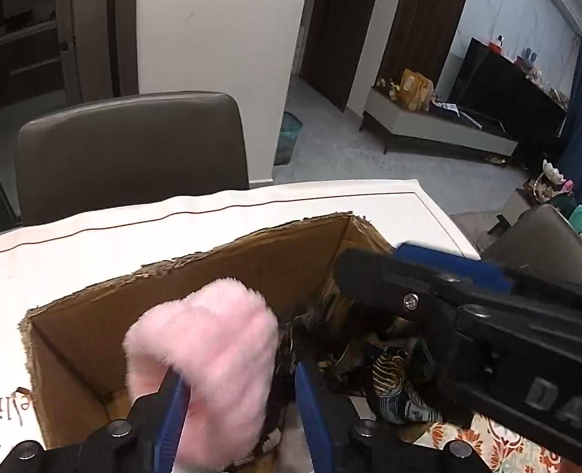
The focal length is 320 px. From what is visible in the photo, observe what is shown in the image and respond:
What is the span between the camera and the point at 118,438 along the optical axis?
0.197ft

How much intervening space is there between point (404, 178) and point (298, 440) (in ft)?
7.132

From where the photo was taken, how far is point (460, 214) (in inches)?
81.24

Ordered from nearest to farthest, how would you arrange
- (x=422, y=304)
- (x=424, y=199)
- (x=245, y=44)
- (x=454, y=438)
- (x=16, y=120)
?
1. (x=422, y=304)
2. (x=454, y=438)
3. (x=424, y=199)
4. (x=245, y=44)
5. (x=16, y=120)

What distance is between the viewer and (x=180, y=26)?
2.946 feet

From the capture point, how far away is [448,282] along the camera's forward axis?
0.288 ft

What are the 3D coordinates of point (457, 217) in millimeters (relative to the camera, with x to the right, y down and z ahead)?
(1157, -167, 2025)

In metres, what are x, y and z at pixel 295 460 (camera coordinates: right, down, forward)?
(0.009, 0.163, 0.197)

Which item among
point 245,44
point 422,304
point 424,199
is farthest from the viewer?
point 245,44

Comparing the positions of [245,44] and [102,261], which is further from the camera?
[245,44]

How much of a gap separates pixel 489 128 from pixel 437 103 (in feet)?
2.760

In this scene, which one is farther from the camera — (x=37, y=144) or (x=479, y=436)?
(x=37, y=144)

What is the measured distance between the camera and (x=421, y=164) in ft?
7.870

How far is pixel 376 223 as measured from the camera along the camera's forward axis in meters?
0.485

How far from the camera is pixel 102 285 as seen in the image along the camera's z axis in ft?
0.493

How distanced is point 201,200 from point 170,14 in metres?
0.866

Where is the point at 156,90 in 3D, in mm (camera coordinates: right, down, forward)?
(-470, -561, 1038)

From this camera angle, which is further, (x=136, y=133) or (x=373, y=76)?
(x=373, y=76)

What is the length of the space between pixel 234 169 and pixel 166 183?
111 millimetres

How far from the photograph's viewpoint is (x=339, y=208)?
489 mm

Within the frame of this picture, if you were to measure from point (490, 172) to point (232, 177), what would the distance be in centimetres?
328.1

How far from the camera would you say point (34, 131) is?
0.346m

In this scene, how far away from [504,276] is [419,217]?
0.436 metres
